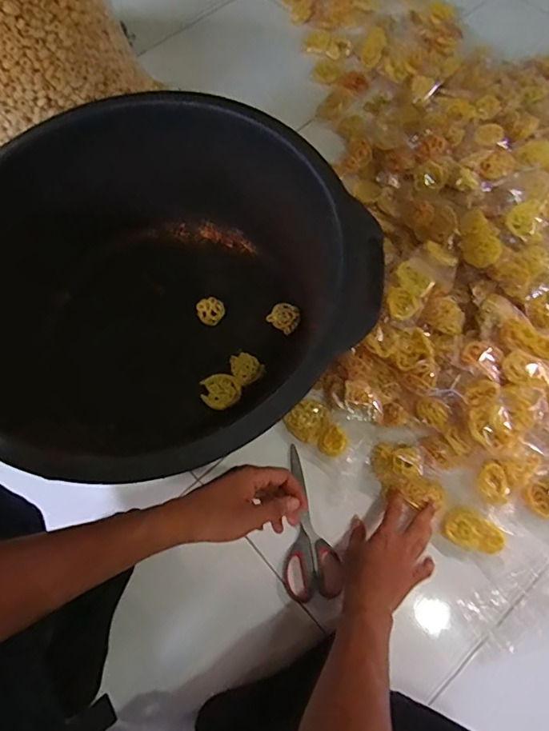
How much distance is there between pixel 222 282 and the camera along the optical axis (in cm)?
79.9

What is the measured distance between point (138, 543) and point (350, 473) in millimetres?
357

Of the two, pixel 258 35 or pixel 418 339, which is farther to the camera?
pixel 258 35

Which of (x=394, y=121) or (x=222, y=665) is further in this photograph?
(x=394, y=121)

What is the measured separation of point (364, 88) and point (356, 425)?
2.286ft

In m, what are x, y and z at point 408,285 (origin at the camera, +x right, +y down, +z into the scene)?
(0.194, -0.116, 0.715)

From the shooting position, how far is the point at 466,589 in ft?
2.11

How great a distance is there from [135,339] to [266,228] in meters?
0.27

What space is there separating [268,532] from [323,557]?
8.0 centimetres

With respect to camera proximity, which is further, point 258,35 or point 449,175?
point 258,35

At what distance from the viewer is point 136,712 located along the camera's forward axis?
1.938ft

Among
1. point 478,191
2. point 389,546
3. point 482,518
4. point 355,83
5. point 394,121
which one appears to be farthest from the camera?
point 355,83

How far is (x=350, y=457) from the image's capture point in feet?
2.29

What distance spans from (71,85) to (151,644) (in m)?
0.78

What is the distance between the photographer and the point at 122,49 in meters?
0.80

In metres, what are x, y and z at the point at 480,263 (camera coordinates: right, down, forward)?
(0.306, -0.152, 0.733)

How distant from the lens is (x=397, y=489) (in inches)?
26.22

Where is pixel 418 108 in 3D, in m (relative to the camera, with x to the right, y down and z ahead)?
(0.256, -0.459, 0.880)

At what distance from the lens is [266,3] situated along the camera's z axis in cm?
104.4

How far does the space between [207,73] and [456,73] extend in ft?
1.63

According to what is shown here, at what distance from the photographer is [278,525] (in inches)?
21.05

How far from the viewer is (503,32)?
107.8 centimetres

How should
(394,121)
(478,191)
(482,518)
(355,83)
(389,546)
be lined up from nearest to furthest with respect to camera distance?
(389,546) < (482,518) < (478,191) < (394,121) < (355,83)
